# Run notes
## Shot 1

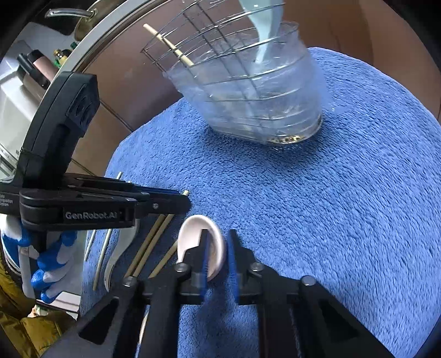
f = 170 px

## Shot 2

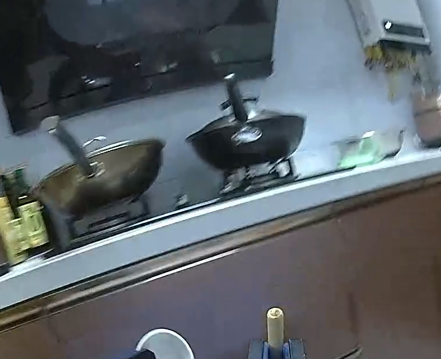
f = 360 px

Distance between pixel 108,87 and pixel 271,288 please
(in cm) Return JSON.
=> {"estimate_cm": 80.9}
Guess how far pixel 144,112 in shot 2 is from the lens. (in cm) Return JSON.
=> {"estimate_cm": 115.5}
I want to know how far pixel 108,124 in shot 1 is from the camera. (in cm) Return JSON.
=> {"estimate_cm": 42.8}
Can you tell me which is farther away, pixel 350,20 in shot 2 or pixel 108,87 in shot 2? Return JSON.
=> {"estimate": "pixel 350,20 in shot 2"}
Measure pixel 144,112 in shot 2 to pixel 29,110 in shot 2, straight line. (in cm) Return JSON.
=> {"estimate_cm": 38.1}
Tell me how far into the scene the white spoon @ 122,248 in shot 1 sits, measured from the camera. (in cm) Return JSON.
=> {"estimate_cm": 15.5}
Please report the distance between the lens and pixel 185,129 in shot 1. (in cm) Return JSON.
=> {"estimate_cm": 21.4}
